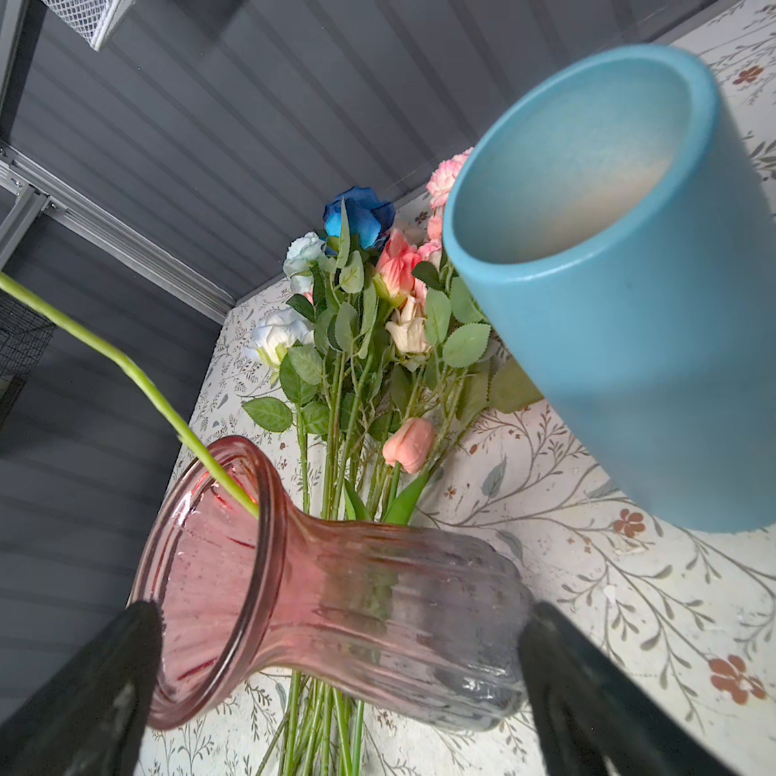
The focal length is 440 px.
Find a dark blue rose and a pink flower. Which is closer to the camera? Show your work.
Dark blue rose: pixel (370, 214), depth ~ 39.0 cm
Pink flower: pixel (405, 451), depth ~ 34.0 cm
Comparison: 34.0 < 39.0
Answer: pink flower
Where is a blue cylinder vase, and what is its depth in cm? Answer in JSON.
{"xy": [616, 251], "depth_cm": 10.1}
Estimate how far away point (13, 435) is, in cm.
69.2
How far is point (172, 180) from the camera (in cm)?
70.0
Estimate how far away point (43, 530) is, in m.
0.697
